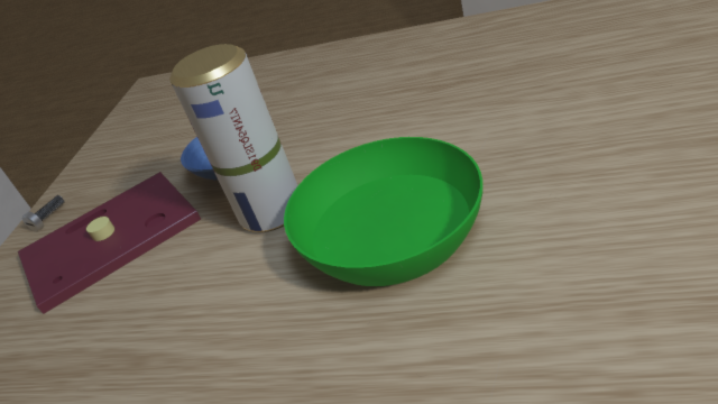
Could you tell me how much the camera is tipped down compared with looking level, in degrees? 37 deg.
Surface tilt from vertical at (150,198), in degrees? 90 deg.
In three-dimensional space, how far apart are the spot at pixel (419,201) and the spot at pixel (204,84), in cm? 16.7 centimeters.
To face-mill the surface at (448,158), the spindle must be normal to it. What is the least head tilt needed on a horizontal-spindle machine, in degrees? 20 deg.
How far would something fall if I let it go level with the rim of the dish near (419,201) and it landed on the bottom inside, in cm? 2.6 centimeters.
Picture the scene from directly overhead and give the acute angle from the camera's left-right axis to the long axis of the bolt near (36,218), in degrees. 61 deg.
